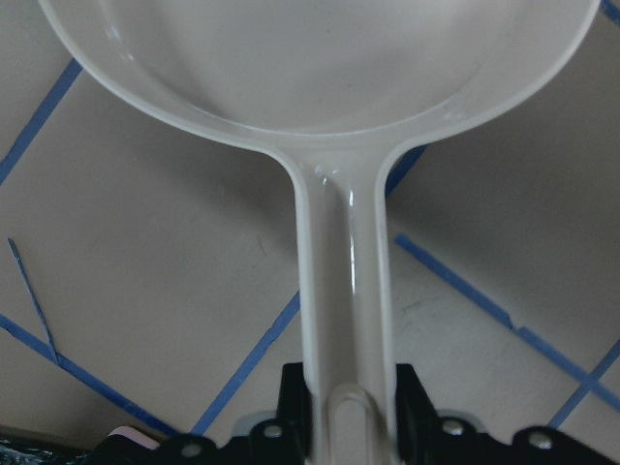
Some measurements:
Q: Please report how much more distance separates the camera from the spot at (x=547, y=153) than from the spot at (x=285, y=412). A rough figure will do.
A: about 23 centimeters
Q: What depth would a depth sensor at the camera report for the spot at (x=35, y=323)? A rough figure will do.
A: about 35 centimeters
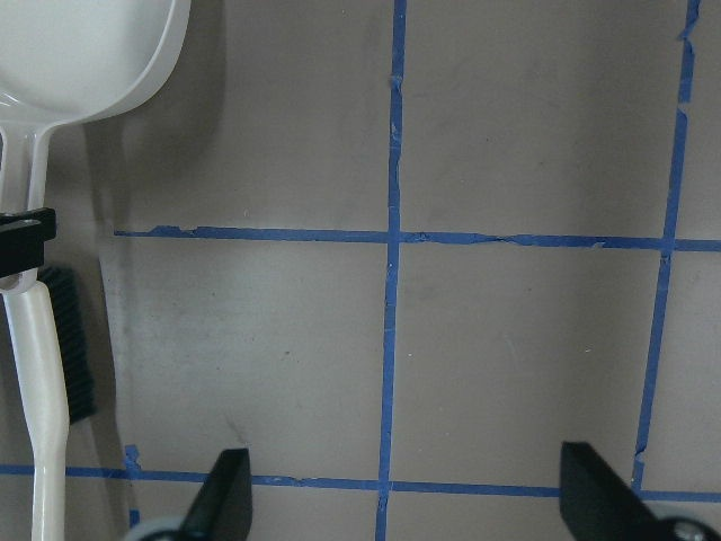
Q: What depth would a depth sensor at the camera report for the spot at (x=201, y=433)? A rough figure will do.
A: about 50 centimeters
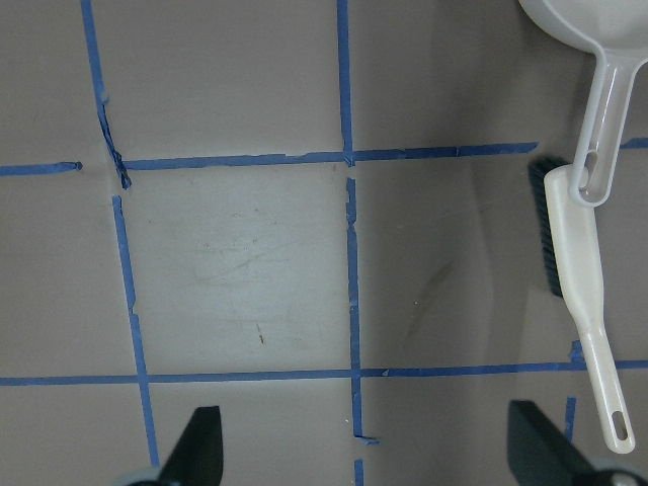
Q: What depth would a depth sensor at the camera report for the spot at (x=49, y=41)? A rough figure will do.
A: about 45 centimeters
